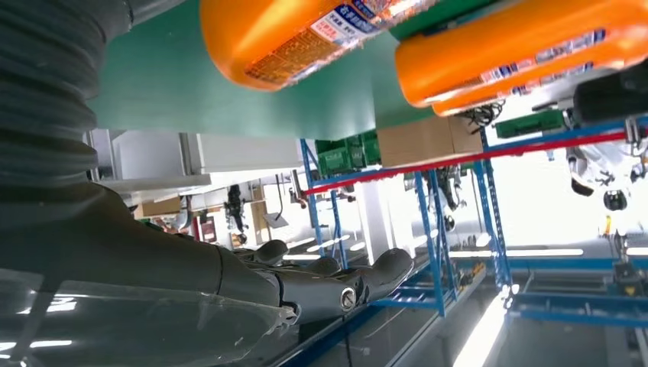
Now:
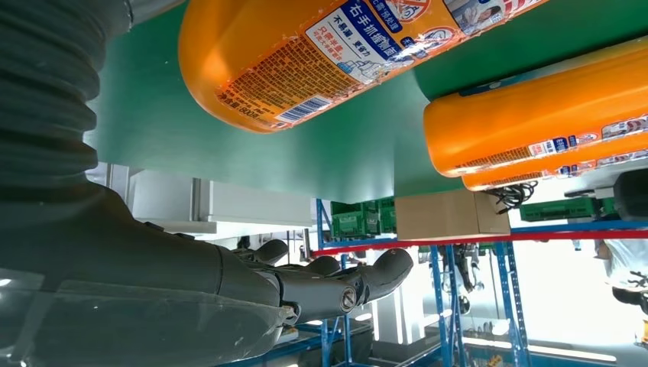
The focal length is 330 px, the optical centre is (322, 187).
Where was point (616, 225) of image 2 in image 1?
[586, 132]
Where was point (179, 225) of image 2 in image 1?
[172, 182]
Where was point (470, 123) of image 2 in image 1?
[433, 60]
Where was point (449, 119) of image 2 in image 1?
[416, 58]
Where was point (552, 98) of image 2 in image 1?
[497, 33]
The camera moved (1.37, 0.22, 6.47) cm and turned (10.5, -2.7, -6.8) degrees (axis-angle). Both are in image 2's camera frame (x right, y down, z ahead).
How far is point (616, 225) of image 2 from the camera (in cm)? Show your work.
In image 1: (586, 132)
Lens distortion: small
With the camera's turn undone = (586, 132) rotated by (-10.5, 2.7, 6.8) degrees = (612, 225)
Shift in x = 612 - 616 = -4 px, too small to triangulate
Estimated depth ≈ 194.5 cm
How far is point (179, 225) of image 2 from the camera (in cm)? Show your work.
In image 1: (172, 182)
Lens distortion: small
With the camera's turn undone = (172, 182) rotated by (-10.5, 2.7, 6.8) degrees = (187, 226)
Shift in x = 187 - 179 = 8 px, too small to triangulate
Estimated depth ≈ 117.8 cm
